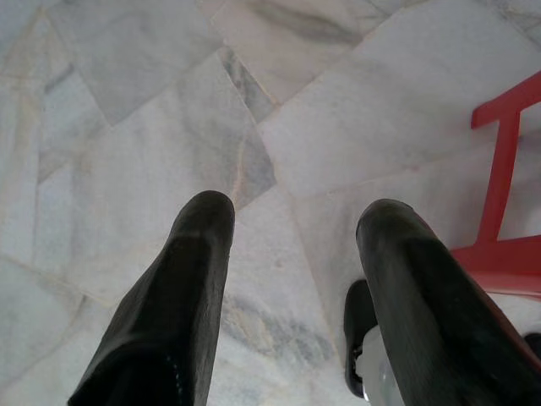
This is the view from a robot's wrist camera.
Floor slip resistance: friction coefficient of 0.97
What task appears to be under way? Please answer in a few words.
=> Unclear; gripper held open above the floor.
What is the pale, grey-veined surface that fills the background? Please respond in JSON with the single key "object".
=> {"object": "marble floor"}
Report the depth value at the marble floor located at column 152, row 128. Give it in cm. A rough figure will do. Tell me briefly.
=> The depth is 77 cm.
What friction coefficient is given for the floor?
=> The friction coefficient given for the floor is 0.97.
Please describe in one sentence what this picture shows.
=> Two dark gripper fingers extend over a pale, veined marble floor, with part of a red object at the right and a dark shoe or sandal near the bottom.
